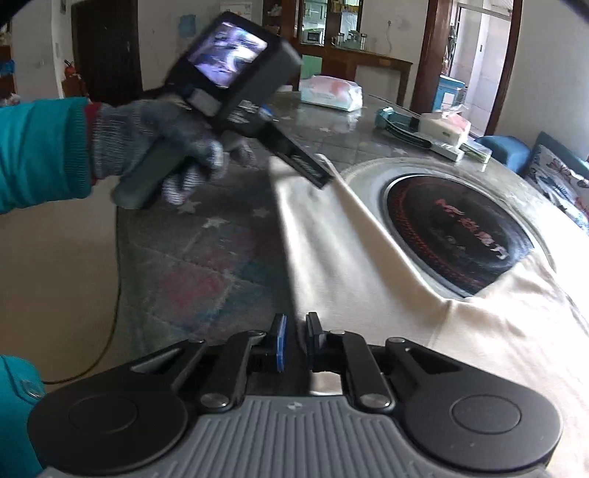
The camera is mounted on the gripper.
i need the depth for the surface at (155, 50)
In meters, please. Estimated at 2.781 meters.
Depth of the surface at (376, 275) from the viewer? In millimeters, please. That's 199 millimeters.
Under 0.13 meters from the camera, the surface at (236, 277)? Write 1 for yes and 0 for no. 0
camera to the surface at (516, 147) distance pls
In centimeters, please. Roughly 107.5 centimeters.
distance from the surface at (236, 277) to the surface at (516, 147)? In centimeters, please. roughly 168.7 centimeters
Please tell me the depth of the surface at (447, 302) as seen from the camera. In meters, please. Looks like 0.168 meters.
